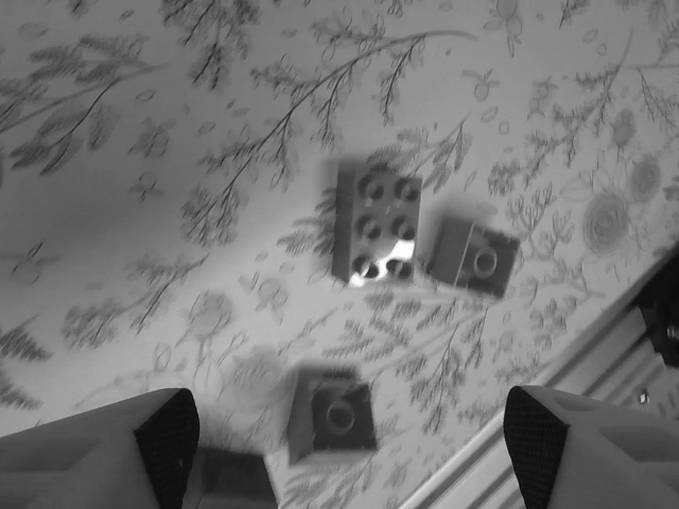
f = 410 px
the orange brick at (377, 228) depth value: 17.0 centimetres.
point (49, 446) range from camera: 6.9 centimetres.
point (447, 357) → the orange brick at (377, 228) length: 9.4 centimetres.
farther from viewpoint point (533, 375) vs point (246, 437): Point (533, 375).
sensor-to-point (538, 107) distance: 21.7 centimetres.
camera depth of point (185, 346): 16.9 centimetres.
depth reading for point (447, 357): 22.1 centimetres.
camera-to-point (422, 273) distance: 20.6 centimetres.
